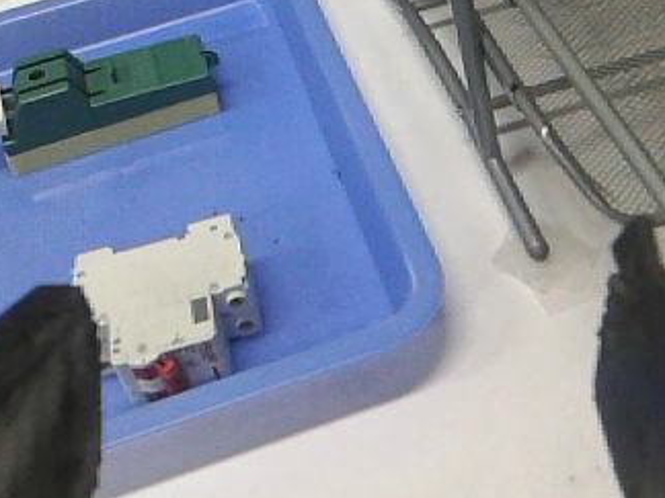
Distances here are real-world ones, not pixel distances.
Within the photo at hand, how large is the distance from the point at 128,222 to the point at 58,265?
0.04m

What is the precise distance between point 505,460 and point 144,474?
144 millimetres

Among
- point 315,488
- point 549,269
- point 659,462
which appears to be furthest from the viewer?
point 549,269

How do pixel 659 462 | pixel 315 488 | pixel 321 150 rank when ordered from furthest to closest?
pixel 321 150 → pixel 315 488 → pixel 659 462

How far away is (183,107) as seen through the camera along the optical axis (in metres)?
0.55

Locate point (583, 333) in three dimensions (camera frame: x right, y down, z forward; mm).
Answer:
(107, 35, 437)

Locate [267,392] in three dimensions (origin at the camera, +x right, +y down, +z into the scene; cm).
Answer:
(-2.5, 5.6, 40.9)

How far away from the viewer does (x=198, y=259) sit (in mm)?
445

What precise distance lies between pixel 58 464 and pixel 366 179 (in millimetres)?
379

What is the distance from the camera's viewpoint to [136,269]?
448 millimetres

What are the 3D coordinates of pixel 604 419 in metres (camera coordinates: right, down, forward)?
(0.031, 0.019, 0.119)

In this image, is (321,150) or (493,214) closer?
(493,214)

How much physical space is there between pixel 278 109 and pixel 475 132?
0.12 metres

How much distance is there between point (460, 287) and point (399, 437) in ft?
0.25

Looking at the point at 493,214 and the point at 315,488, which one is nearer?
the point at 315,488

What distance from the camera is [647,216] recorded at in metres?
0.41

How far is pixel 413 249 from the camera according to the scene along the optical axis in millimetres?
439

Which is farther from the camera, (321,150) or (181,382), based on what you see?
(321,150)

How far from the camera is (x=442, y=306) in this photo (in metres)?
0.46

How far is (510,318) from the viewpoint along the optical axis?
44.6cm

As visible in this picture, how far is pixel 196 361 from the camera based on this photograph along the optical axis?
426mm

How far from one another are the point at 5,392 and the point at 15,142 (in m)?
0.47

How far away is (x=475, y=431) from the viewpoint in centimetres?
41.5
